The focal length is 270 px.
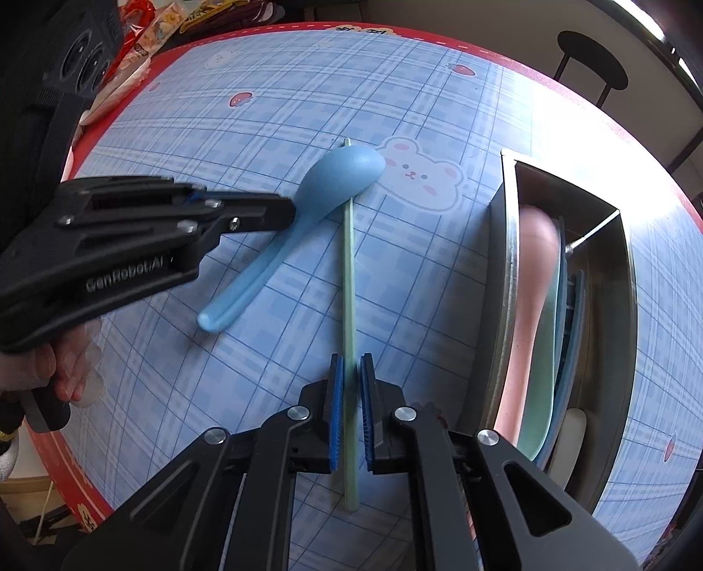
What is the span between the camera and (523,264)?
110 mm

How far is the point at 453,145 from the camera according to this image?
0.16 m

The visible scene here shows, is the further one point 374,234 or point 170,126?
point 170,126

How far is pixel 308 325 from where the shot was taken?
13.9cm

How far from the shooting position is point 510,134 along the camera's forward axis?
162 millimetres

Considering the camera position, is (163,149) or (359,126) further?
(163,149)

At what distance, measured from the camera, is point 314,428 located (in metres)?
0.07

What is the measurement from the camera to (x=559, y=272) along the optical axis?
12.1 centimetres

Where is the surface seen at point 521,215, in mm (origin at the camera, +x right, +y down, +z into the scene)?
(91, -41, 118)

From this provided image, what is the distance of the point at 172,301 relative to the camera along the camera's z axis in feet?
0.50

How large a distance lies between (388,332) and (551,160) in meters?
0.19

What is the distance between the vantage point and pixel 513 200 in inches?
4.06

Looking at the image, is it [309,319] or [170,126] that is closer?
[309,319]

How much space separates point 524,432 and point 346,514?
0.10 meters

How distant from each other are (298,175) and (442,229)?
0.322 ft

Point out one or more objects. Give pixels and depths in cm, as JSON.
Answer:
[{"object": "grey metal utensil box", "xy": [505, 263], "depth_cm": 9.7}, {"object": "pale green chopstick", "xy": [349, 272], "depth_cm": 14.1}]

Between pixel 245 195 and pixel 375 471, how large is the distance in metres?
0.12

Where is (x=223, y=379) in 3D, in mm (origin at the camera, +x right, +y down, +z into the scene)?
(-71, 50, 136)
